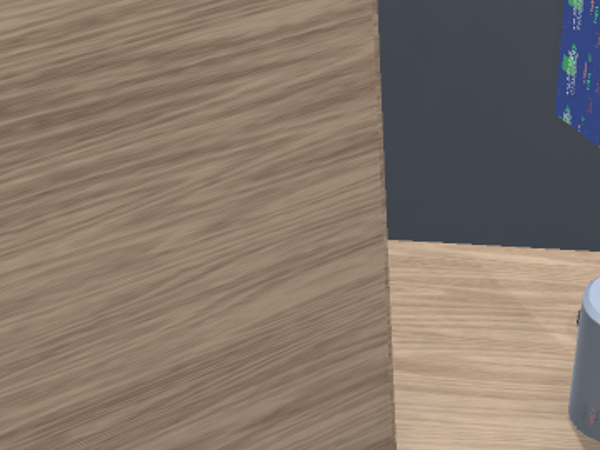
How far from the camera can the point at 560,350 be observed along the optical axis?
0.82 metres

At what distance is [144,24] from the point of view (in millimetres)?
483

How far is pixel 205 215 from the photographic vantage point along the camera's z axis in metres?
0.55

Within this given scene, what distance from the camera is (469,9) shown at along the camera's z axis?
104.6 centimetres

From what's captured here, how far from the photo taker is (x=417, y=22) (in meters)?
1.07

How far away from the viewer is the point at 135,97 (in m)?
0.50
